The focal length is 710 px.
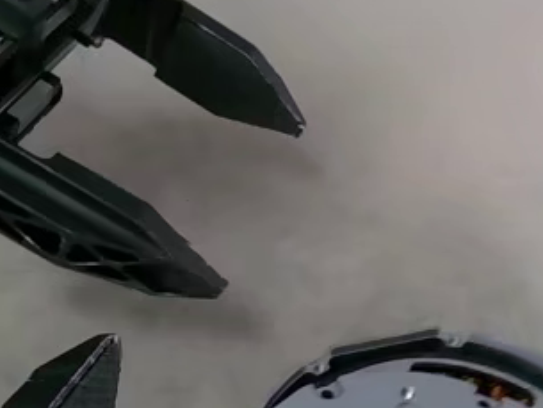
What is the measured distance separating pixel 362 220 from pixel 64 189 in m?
0.096

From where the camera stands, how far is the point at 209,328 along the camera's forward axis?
18.9 cm

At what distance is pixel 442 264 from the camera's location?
205mm

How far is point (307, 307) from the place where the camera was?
0.638 feet

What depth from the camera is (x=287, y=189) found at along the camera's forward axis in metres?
0.226

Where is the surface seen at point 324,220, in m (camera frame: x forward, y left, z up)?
(0.217, -0.016, -0.005)

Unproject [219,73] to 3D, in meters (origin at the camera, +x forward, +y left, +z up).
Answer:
(0.218, 0.016, 0.039)

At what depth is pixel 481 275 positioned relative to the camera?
20.2cm

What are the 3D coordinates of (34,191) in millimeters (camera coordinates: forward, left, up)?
(158, 53, 3)

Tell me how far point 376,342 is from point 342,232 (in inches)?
1.68

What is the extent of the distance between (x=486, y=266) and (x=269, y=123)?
79 mm

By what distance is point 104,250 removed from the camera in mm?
162

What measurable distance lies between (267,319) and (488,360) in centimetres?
5.9

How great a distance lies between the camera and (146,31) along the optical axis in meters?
0.219

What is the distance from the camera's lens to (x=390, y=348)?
0.180m

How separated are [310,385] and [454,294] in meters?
0.059

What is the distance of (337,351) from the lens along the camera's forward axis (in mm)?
180
